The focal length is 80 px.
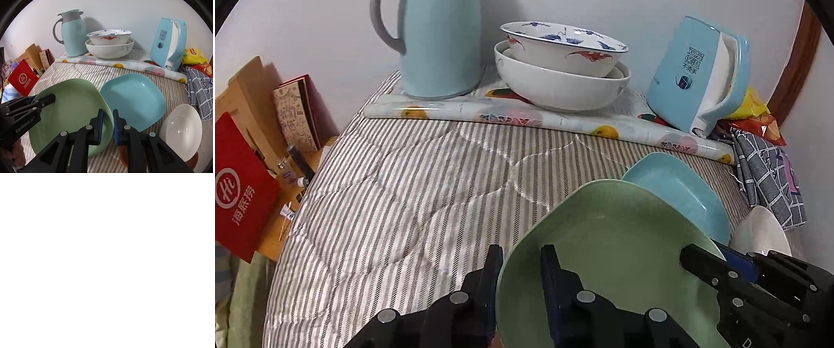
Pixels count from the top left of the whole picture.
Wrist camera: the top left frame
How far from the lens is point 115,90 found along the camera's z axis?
0.693ft

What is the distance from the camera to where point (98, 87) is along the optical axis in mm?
234

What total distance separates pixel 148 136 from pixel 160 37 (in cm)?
30.6

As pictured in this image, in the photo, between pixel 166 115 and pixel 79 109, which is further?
pixel 166 115

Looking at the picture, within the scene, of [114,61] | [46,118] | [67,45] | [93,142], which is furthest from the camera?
[67,45]

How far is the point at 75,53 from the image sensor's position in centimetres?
33.9

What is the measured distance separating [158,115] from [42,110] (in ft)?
0.81

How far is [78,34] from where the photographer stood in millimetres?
280

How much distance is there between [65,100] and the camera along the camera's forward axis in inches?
5.74

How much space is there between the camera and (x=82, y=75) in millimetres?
272

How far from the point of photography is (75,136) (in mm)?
65

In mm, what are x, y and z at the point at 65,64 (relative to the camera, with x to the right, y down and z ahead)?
(-200, -120, 329)

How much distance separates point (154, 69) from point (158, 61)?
0.215 feet

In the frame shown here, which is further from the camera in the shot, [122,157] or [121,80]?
[121,80]

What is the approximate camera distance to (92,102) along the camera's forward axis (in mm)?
134

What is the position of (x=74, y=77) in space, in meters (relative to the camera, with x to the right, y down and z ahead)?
(-0.118, -0.046, 0.269)

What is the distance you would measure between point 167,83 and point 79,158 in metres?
0.29
